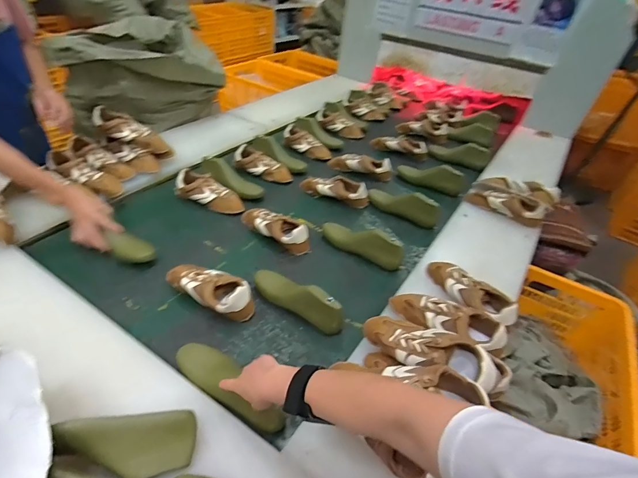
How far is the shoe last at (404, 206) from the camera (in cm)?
115.9
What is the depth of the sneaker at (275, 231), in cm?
99.6
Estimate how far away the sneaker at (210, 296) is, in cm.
81.0
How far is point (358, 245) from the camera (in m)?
0.93
